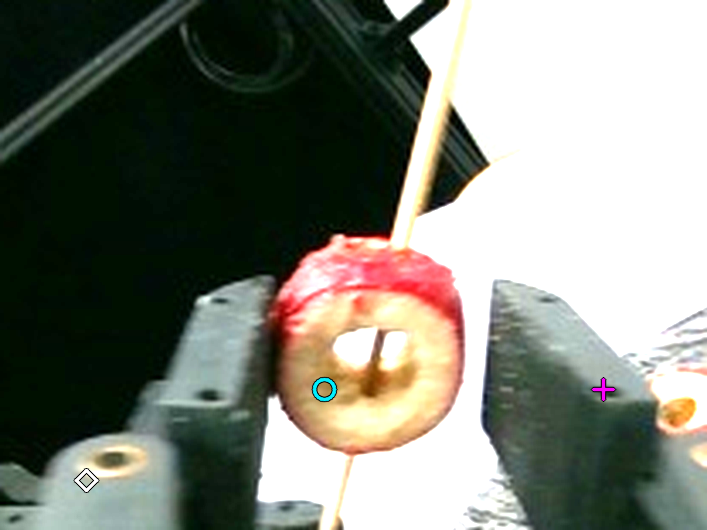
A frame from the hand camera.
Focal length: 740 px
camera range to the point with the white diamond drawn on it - 6 centimetres
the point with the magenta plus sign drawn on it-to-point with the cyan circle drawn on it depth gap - 3 centimetres
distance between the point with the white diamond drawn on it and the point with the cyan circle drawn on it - 4 centimetres
